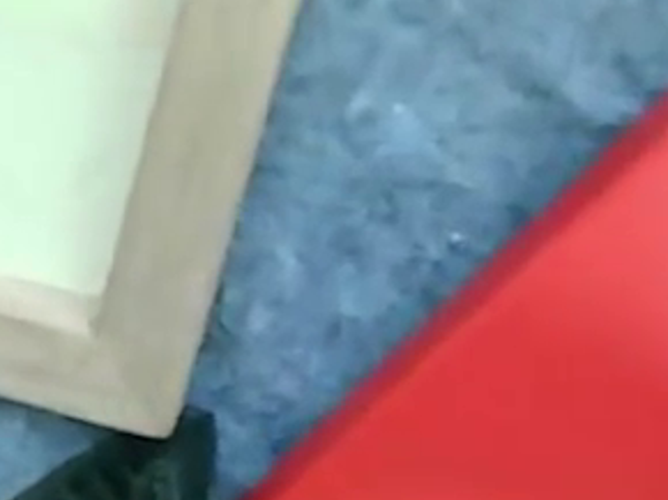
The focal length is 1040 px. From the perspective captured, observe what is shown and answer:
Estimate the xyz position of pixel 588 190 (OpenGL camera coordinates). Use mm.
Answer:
(23, 6, -97)

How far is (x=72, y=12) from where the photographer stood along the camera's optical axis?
94 millimetres

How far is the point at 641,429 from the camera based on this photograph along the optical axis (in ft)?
0.342

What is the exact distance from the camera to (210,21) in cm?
8.8

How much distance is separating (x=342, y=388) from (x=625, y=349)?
3.0 cm

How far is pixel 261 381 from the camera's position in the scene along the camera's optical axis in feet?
0.367

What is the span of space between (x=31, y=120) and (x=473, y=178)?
0.143 feet

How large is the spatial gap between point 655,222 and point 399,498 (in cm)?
3.8

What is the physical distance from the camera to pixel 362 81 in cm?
10.0

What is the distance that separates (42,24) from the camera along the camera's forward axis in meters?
0.094

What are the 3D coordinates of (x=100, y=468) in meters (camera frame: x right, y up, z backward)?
(-0.023, -0.022, -0.103)

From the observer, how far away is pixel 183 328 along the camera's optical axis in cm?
10.1

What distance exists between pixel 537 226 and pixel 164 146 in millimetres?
37

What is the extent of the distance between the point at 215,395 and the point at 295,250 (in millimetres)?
19

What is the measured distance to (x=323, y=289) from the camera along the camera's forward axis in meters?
0.108

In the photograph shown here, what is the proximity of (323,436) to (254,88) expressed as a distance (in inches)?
1.53

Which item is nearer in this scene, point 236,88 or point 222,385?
point 236,88

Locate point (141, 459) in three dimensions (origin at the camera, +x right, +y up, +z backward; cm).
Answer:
(-2.0, -2.1, -10.6)

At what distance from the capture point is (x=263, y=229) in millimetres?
105
